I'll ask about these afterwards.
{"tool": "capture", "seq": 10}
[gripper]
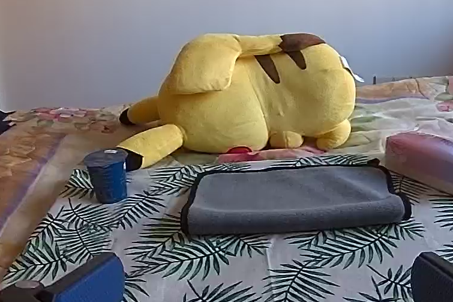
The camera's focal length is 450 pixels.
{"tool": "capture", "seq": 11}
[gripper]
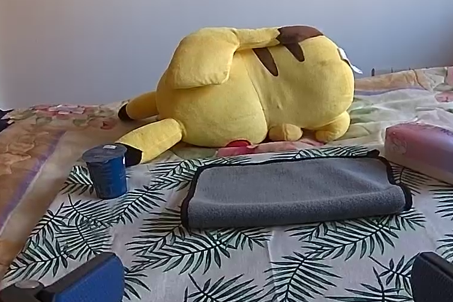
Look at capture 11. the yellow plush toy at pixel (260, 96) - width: 8.7 inches.
